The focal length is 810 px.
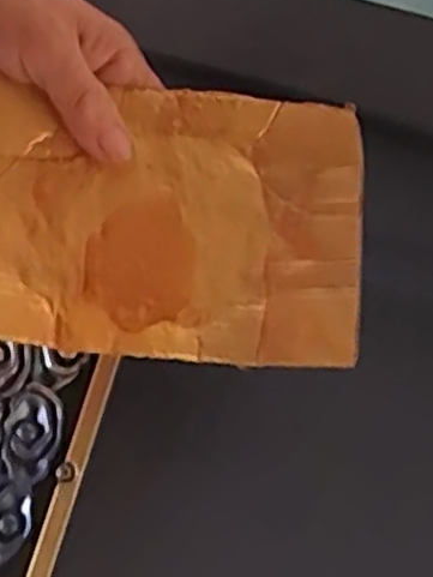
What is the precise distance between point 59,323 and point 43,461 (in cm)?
12.5

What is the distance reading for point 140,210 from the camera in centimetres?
32.6

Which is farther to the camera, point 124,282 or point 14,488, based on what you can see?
point 14,488

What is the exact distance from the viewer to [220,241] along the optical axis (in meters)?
0.325

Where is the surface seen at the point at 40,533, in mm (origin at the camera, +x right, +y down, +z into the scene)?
(-86, 118, 397)

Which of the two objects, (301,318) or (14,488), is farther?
(14,488)

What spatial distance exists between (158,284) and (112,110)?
2.90 inches

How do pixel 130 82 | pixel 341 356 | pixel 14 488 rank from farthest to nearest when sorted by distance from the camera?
pixel 14 488 → pixel 130 82 → pixel 341 356

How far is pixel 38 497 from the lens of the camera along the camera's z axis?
40.3 centimetres

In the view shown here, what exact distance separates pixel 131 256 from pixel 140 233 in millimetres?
10

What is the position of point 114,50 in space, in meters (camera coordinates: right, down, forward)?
(-0.042, -0.099, 0.329)

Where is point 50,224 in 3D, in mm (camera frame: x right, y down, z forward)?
(-67, -26, 320)

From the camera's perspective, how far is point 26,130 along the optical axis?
32.6 centimetres

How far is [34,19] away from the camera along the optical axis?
305 mm

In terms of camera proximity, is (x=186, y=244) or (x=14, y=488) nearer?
(x=186, y=244)

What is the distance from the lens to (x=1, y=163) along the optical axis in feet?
1.059

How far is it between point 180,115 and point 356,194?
0.259ft

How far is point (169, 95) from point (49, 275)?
0.091m

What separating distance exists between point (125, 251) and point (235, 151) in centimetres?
6.2

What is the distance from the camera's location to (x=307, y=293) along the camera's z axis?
0.315 m

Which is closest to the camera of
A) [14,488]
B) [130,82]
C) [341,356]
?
[341,356]

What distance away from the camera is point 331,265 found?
12.45 inches

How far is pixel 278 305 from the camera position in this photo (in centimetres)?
31.7
